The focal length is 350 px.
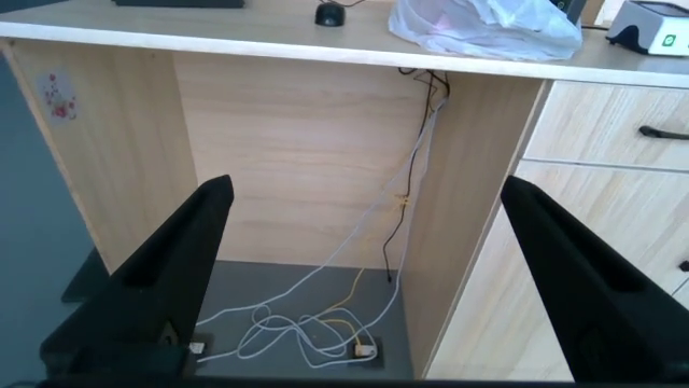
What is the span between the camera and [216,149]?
3.460ft

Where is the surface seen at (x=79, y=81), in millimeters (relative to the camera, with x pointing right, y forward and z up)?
(-472, 595, 207)

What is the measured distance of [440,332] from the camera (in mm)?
881

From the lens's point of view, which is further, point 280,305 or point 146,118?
point 280,305

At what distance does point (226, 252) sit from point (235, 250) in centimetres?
3.9

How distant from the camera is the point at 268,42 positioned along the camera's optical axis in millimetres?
467

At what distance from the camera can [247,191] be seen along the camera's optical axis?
3.763ft

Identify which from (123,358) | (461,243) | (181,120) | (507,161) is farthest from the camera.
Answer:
(181,120)

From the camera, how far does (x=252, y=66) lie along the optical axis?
2.957ft

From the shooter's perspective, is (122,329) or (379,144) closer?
(122,329)

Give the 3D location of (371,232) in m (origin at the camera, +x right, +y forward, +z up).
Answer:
(0.092, 1.249, -0.120)

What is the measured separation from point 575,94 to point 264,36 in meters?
0.458

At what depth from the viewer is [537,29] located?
42.2 cm

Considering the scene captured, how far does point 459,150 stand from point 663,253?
0.461 metres

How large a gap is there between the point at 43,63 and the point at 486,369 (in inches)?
47.08

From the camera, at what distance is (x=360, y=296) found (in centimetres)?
124.0

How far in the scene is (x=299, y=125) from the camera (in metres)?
1.004

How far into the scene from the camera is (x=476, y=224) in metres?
0.710

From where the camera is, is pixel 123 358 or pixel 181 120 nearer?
pixel 123 358

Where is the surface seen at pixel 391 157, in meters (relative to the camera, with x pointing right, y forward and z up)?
(0.139, 1.067, 0.126)

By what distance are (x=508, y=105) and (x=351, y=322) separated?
0.862 m

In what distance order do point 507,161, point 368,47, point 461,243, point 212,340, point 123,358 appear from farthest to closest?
point 212,340 → point 461,243 → point 507,161 → point 368,47 → point 123,358

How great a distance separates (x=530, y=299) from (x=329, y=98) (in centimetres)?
70.5
